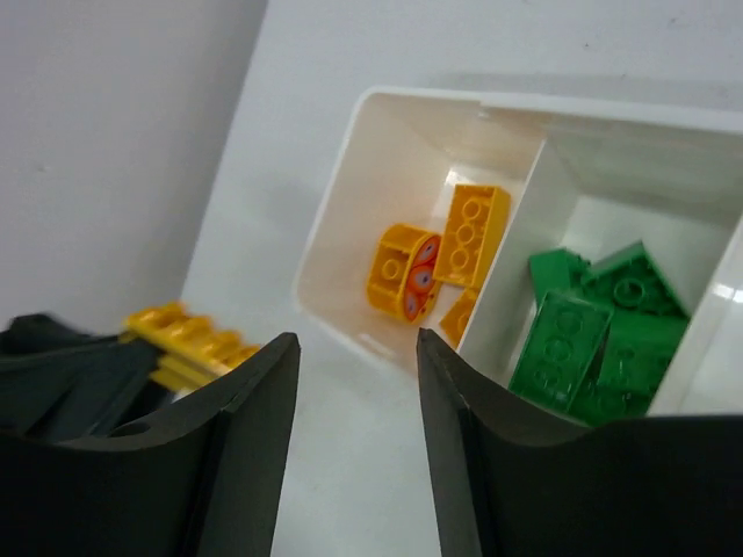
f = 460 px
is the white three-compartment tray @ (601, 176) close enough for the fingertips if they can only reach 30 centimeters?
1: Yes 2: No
1: Yes

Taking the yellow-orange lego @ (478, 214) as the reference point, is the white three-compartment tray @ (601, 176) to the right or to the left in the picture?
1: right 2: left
1: right

